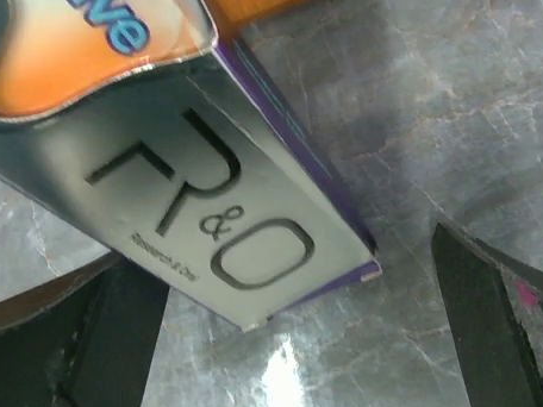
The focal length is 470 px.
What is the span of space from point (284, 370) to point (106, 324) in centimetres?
7.7

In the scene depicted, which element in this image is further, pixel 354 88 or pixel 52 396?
pixel 354 88

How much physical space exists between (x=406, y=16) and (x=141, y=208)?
11.8 centimetres

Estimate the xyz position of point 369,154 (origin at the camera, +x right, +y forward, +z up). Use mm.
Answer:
(34, 159, 17)

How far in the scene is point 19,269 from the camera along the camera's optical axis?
0.20 meters

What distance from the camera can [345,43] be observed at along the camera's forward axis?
16.4 centimetres

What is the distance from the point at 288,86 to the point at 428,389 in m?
0.11

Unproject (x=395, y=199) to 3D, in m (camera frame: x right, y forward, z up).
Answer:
(0.042, 0.155, 0.001)

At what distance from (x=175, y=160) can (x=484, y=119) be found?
0.355 ft

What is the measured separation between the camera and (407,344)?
0.15 metres

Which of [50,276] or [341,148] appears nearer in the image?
[341,148]

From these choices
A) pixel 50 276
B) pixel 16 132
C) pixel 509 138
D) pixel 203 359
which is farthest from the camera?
pixel 50 276

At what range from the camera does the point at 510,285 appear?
0.306 ft

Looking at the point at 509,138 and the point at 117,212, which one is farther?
the point at 509,138

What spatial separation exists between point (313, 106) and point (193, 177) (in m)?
0.09

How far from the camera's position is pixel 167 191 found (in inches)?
3.68

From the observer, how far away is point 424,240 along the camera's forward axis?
0.497 ft

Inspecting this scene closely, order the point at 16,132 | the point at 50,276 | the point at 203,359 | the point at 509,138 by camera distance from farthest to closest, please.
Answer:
1. the point at 50,276
2. the point at 203,359
3. the point at 509,138
4. the point at 16,132

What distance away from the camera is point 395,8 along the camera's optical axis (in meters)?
0.16

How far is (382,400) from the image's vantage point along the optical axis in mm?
152

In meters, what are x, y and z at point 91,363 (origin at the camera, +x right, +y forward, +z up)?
(-0.036, 0.099, -0.032)

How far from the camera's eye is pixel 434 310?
0.15m

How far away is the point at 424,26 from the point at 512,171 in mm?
59
